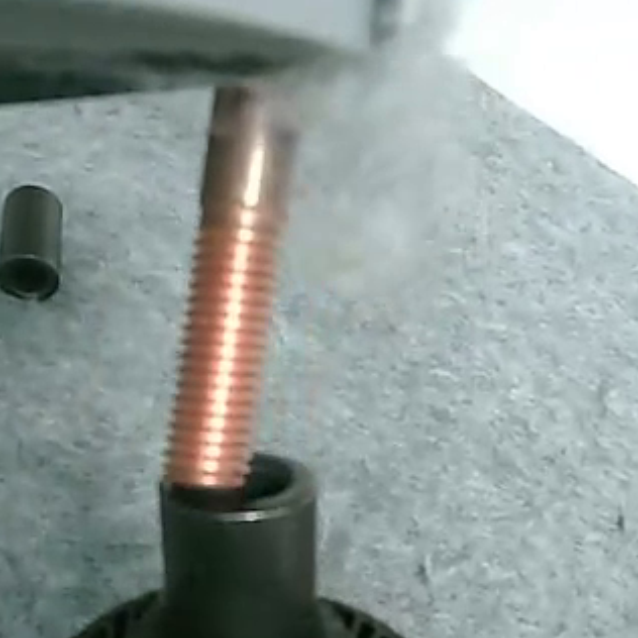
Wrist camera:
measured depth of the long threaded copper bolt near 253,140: 10.8 centimetres
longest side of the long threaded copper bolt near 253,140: 4.7 centimetres
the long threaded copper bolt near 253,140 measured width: 1.0 centimetres
